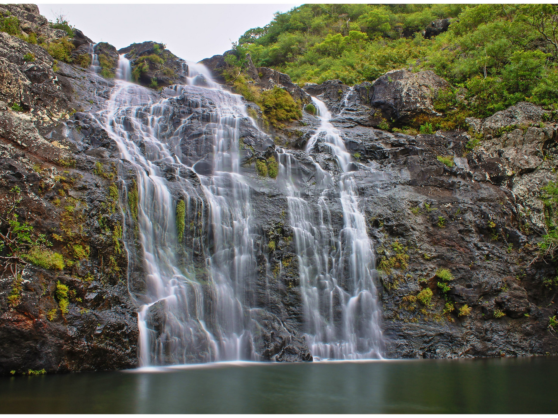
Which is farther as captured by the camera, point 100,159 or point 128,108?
point 128,108

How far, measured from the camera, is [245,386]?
7.44 metres

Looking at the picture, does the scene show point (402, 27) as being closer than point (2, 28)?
No

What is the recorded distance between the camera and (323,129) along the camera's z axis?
778 inches

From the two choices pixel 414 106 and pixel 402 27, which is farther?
pixel 402 27

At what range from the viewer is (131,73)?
75.1 feet

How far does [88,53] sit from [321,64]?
19.3 m

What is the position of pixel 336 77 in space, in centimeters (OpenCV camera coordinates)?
(455, -1040, 2870)

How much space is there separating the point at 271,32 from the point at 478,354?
1632 inches

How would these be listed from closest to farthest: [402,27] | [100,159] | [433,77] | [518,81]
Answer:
[100,159]
[518,81]
[433,77]
[402,27]

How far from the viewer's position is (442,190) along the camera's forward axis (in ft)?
48.7

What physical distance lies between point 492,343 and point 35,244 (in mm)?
13282

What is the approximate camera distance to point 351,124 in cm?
2128

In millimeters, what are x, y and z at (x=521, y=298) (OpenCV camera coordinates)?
(8168, 3020, 12075)

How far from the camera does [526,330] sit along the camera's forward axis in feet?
38.7

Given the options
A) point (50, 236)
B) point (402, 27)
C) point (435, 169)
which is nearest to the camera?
point (50, 236)

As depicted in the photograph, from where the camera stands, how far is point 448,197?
47.3ft

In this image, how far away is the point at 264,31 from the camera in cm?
4526

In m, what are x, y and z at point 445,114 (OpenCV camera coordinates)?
(9.30, -5.26, 20.10)

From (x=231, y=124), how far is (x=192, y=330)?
1021 centimetres

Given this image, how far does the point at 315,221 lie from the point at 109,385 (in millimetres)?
8233

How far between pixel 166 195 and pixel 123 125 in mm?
6268

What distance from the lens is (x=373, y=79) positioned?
26.2 m
